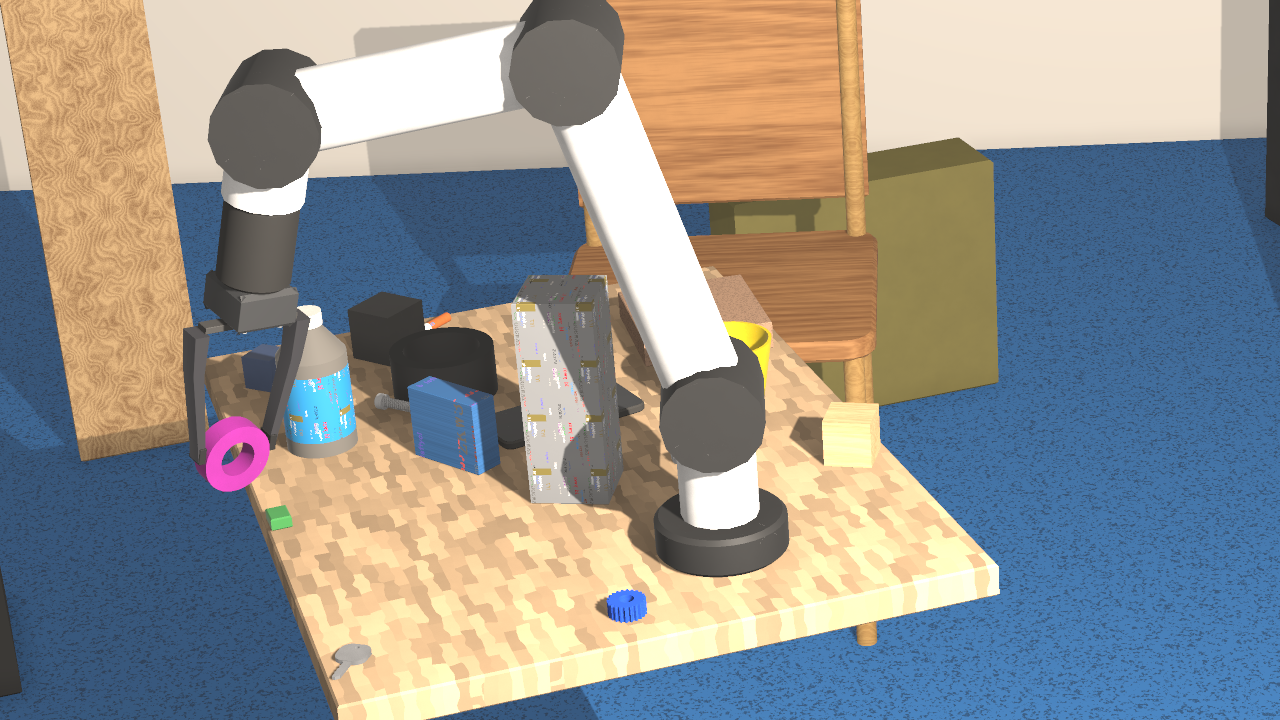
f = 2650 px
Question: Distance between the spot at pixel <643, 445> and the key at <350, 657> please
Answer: 44 cm

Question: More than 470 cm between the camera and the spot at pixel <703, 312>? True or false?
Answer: False

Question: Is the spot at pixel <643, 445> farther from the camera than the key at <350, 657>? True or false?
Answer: True

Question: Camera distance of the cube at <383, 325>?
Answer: 268 cm

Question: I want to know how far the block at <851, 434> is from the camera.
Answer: 239 cm

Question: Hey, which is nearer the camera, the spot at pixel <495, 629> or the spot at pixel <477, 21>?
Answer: The spot at pixel <495, 629>

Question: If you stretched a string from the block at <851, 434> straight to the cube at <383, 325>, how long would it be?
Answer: 55 cm

